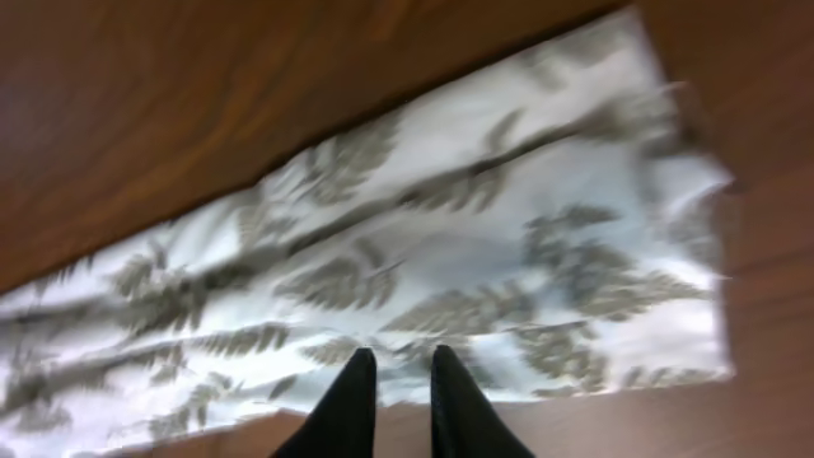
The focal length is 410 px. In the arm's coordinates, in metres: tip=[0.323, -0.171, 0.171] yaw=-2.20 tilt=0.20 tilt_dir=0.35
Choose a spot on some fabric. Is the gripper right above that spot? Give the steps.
Fabric: pixel (485, 228)
Going straight down, the gripper lands at: (450, 196)
Gap right in the picture: about 0.022 m
Gap up in the picture: about -0.018 m
Picture right, in the arm's axes = (cos(yaw), sin(yaw)) = (cos(-2.20), sin(-2.20)) = (-0.589, -0.808)
Picture up, in the arm's axes = (-sin(yaw), cos(yaw)) = (0.808, -0.589)
Move = gap right * picture right + gap up * picture up = 0.022 * (-0.589, -0.808) + (-0.018) * (0.808, -0.589) = (-0.028, -0.007) m
New position = tip + move = (0.323, -0.171) + (-0.028, -0.007) = (0.295, -0.178) m
Distance to move = sqrt((-0.028)^2 + (-0.007)^2) = 0.029 m
Lined up (within 0.02 m)? 0.029 >= 0.02, so no
